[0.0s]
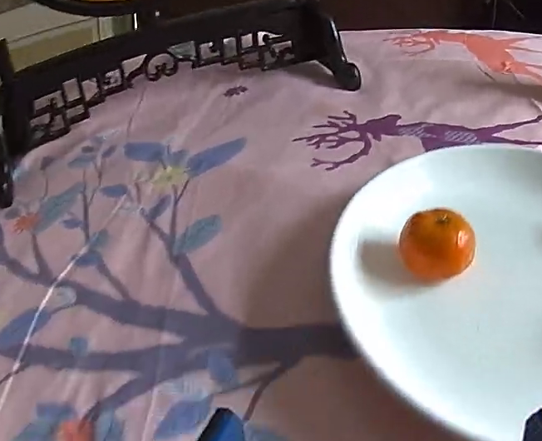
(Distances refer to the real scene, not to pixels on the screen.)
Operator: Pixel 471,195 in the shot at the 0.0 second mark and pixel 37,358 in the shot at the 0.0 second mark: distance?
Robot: 12.5 inches.
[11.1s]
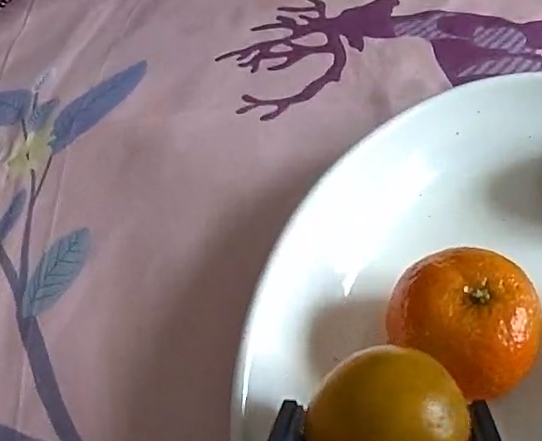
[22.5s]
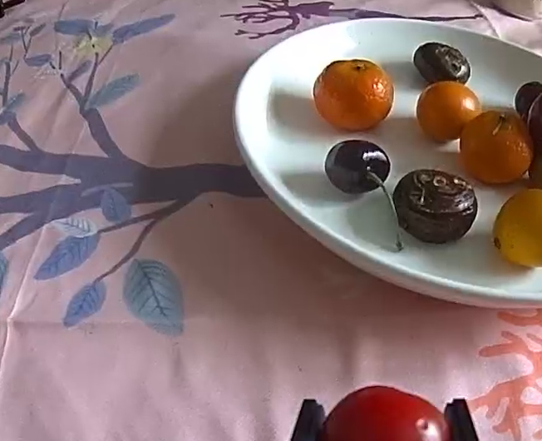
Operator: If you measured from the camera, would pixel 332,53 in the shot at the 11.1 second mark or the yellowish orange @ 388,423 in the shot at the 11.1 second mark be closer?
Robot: The yellowish orange @ 388,423 in the shot at the 11.1 second mark.
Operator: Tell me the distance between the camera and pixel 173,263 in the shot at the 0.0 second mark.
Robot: 13.6 inches.
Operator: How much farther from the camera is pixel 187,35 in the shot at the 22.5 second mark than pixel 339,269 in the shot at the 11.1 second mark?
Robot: 9.0 inches.
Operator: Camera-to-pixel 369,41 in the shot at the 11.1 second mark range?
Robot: 9.8 inches.
